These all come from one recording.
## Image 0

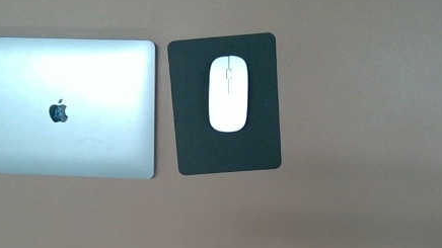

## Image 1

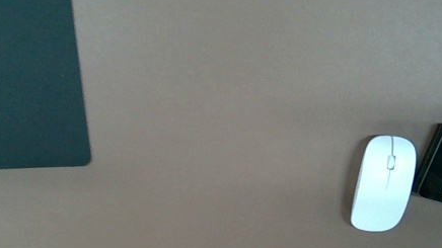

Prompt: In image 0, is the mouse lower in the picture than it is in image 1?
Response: no

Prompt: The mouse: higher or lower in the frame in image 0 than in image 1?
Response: higher

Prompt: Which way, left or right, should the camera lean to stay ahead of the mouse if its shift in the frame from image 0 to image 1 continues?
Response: right

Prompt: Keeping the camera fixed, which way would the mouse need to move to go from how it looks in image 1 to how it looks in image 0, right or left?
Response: left

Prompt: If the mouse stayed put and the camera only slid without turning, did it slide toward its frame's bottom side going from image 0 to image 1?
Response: no

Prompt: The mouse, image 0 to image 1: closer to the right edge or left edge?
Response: right edge

